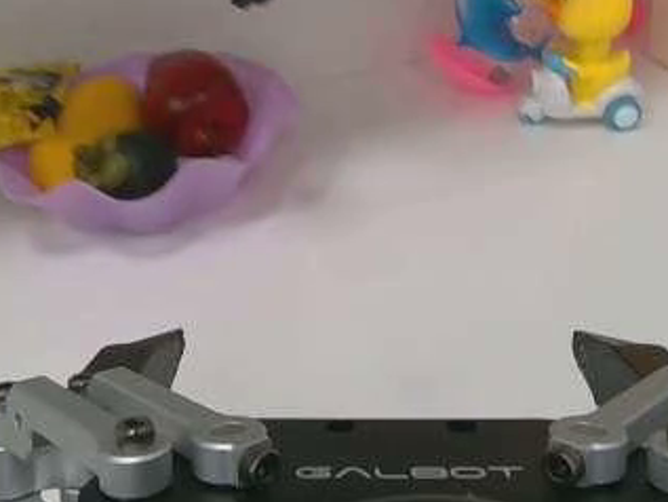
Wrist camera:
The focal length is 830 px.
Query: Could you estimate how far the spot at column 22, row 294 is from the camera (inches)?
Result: 19.3
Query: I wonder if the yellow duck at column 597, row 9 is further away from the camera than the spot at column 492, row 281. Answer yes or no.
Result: Yes.
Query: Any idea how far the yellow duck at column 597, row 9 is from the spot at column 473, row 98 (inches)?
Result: 5.0
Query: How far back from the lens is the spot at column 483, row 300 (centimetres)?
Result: 45.6
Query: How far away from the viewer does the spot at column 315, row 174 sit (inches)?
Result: 22.8
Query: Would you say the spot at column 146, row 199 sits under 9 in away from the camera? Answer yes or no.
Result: No.
